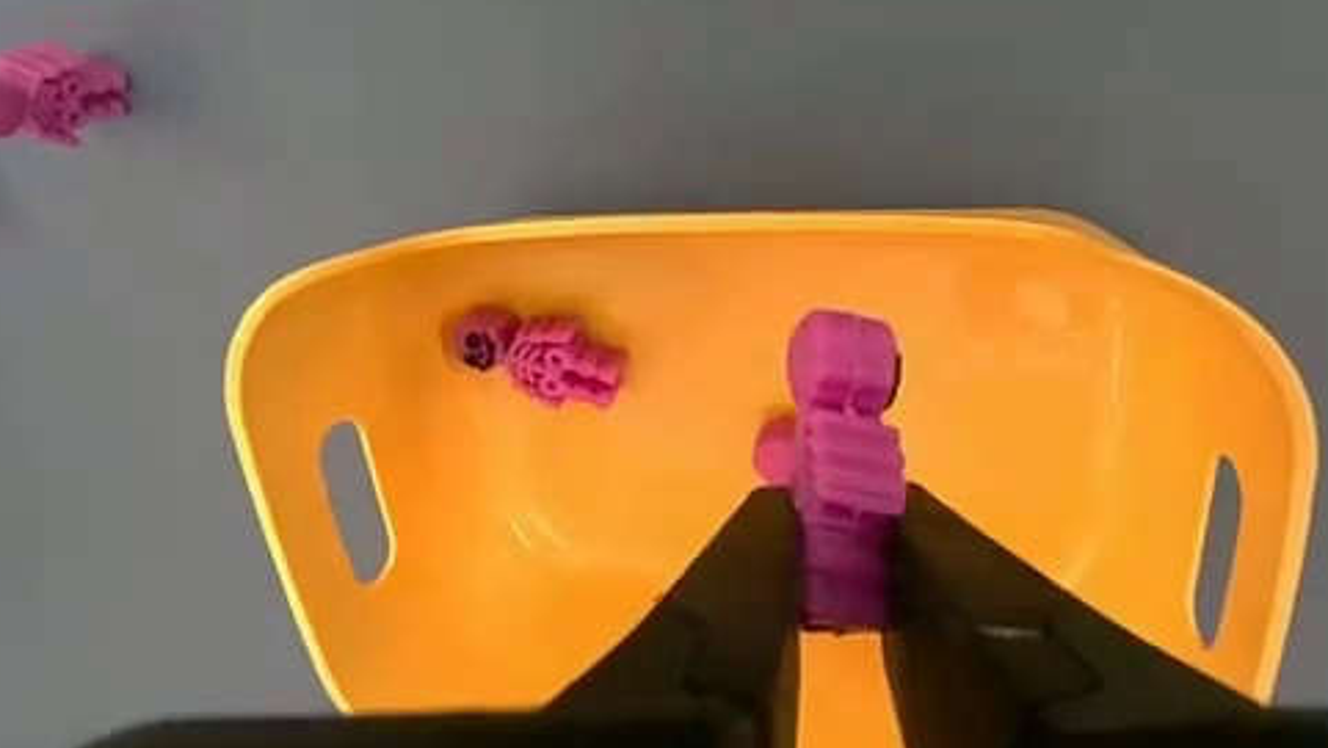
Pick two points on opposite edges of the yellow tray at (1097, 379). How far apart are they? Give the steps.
True span ≈ 15.2 cm
Opposite edges: (245, 466), (1316, 453)
Span in the image = √((1316 - 245)² + (466 - 453)²) = 1071 px
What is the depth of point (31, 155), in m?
0.198
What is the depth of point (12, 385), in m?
0.230
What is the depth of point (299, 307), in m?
0.133
